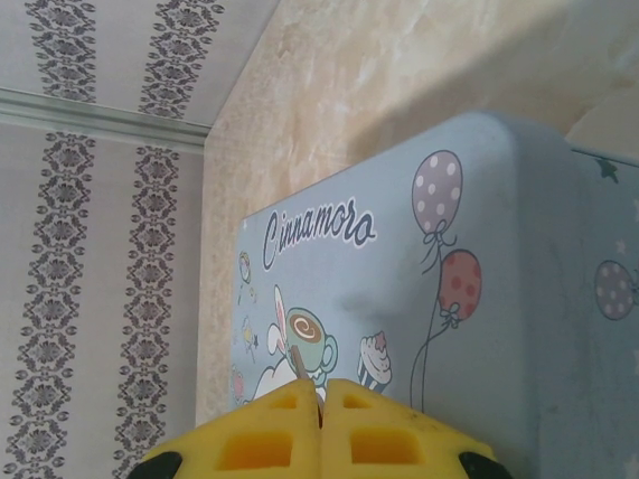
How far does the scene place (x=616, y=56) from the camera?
0.133 m

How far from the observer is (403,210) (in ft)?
0.318

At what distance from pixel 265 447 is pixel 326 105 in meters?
0.278

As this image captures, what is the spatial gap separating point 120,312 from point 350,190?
659 mm

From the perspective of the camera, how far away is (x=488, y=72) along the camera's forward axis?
179 mm

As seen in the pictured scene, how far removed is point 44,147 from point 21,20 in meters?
0.217

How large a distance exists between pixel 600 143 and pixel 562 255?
85mm

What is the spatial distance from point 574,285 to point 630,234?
0.022 m

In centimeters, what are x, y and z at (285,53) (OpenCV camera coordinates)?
(-3.1, -17.2, 40.3)

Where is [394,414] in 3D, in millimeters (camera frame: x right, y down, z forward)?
(13, 30, 75)

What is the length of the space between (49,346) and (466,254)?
708 millimetres

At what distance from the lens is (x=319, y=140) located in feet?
1.059

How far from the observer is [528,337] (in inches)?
2.66

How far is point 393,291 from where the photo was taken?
0.097 m

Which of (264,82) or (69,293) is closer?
(264,82)

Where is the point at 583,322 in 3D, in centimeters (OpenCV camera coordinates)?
(4.4, 1.4, 7.3)

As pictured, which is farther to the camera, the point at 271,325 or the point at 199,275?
the point at 199,275

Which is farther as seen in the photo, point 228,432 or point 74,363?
point 74,363

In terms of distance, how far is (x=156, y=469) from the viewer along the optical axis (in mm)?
60

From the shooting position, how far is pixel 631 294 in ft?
0.267

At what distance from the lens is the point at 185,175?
771 millimetres

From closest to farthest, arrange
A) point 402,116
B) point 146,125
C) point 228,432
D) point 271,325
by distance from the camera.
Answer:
point 228,432 → point 271,325 → point 402,116 → point 146,125

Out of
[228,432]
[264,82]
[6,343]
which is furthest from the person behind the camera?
[6,343]
